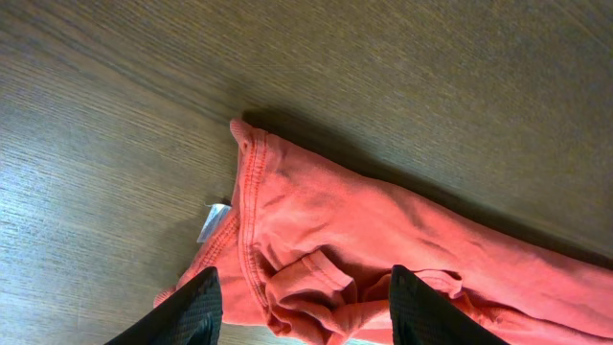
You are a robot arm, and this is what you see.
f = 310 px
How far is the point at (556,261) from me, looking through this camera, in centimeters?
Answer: about 27.4 centimeters
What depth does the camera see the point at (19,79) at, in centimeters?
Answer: about 17.5 centimeters
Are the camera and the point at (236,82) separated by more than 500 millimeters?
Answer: no
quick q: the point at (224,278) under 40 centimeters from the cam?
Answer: yes
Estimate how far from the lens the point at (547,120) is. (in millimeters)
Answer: about 238 millimeters
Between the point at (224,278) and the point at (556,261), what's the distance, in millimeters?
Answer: about 285 millimeters
